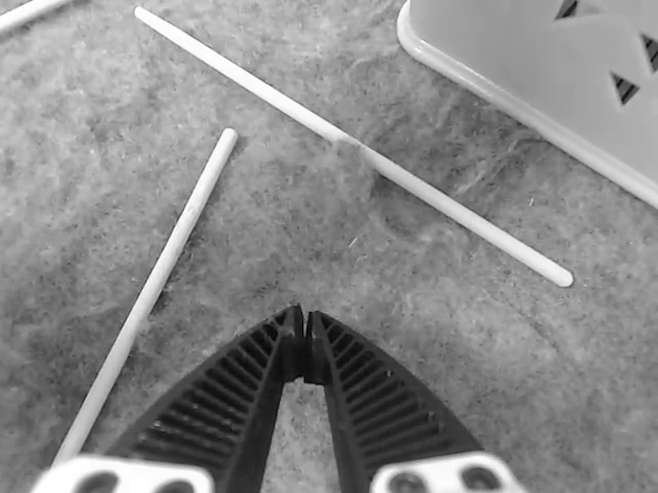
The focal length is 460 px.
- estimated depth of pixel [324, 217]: 6.5 in
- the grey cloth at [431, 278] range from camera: 6.2 in
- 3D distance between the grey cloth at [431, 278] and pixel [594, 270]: 2.1 in
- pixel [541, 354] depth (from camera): 5.8 in
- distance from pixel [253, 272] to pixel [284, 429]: 2.1 in
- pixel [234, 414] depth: 3.6 in
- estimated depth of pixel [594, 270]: 6.1 in
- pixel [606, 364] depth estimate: 5.8 in
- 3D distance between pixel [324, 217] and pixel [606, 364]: 4.1 in
